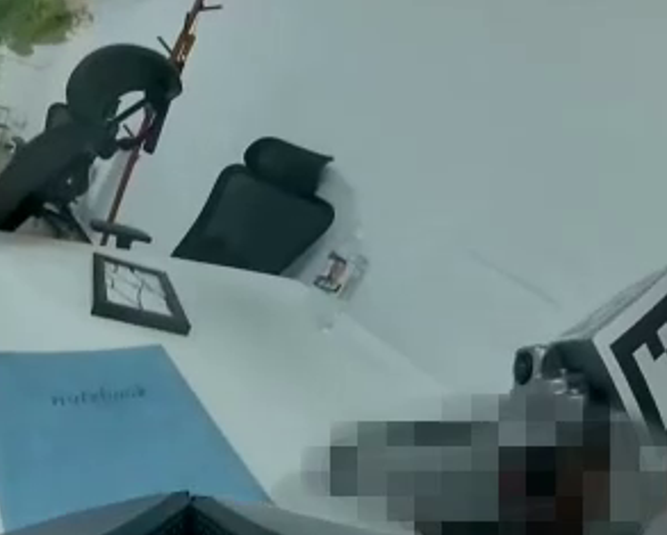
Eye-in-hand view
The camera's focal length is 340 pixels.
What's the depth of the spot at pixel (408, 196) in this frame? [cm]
109.6 cm from the camera.

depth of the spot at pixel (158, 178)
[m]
Looks like 1.738 m.

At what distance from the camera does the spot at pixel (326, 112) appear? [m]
It's about 1.274 m away.

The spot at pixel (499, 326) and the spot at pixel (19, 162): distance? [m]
Somewhere around 1.050 m.

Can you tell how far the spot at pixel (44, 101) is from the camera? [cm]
Estimated at 343.2 cm.

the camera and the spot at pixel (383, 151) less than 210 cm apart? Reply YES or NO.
YES.

